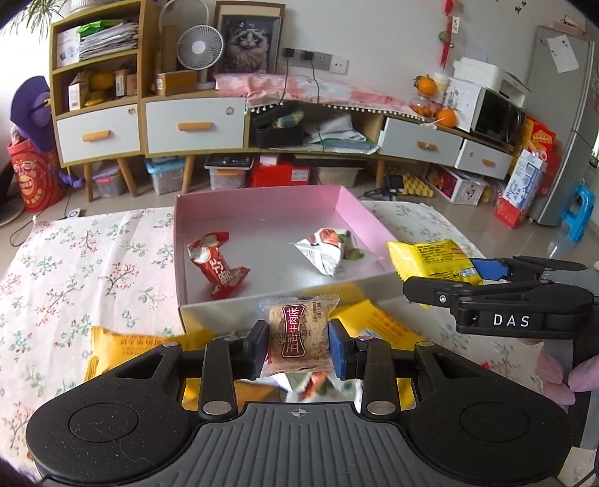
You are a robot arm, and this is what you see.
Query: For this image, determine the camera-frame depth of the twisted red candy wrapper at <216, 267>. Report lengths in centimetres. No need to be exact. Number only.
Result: 26
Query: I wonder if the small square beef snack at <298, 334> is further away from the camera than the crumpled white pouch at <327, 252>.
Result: no
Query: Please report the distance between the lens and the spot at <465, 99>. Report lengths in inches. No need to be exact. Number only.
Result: 41
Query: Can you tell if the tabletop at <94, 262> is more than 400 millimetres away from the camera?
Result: no
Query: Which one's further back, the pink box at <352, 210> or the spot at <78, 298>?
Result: pink box at <352, 210>
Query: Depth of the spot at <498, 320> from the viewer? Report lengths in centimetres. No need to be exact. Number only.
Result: 11
